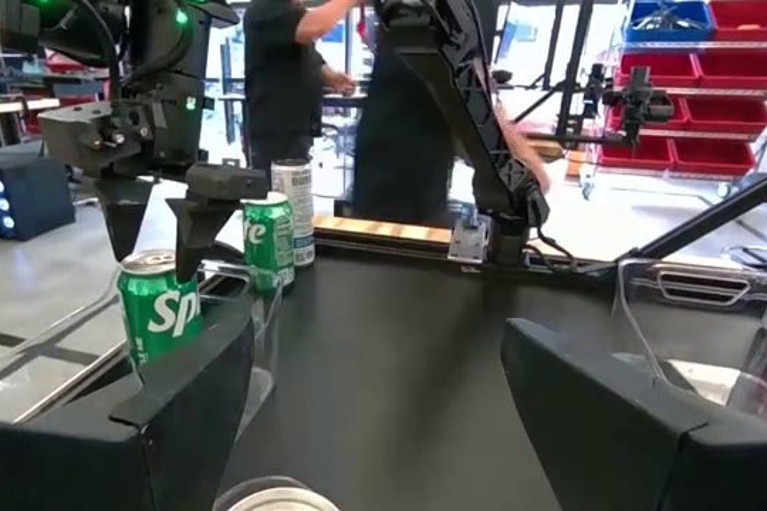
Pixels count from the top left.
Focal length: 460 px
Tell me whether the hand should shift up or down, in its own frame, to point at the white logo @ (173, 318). down
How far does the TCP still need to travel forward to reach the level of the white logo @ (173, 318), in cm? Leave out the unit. 25.1
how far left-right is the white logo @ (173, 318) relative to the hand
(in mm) left 150
